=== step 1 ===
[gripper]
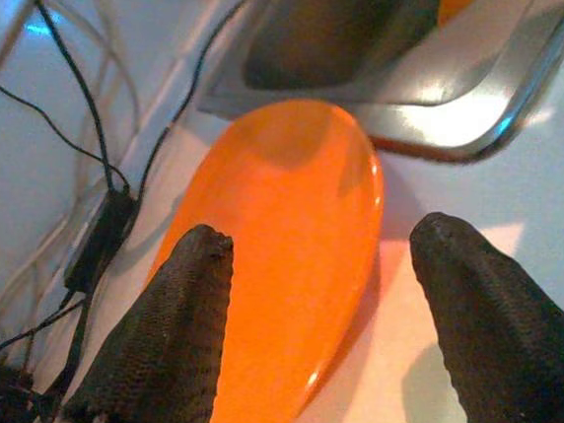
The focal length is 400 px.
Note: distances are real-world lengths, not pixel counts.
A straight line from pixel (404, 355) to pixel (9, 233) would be 528 mm long.
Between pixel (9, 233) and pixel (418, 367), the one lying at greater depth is pixel (9, 233).
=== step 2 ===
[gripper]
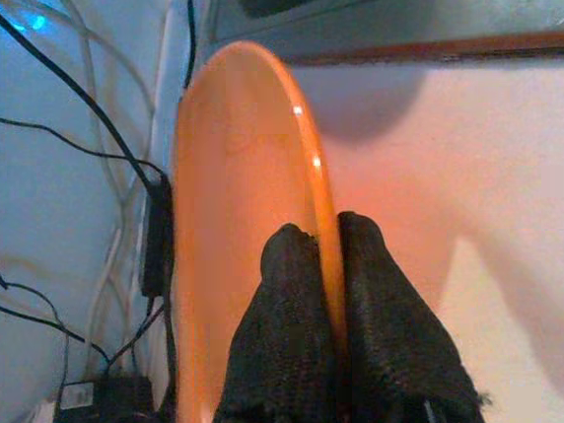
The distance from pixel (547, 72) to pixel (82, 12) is 441 mm.
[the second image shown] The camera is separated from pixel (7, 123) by 408 mm.
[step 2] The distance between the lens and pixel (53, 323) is 506 mm.
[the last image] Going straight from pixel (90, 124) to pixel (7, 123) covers 76 mm.
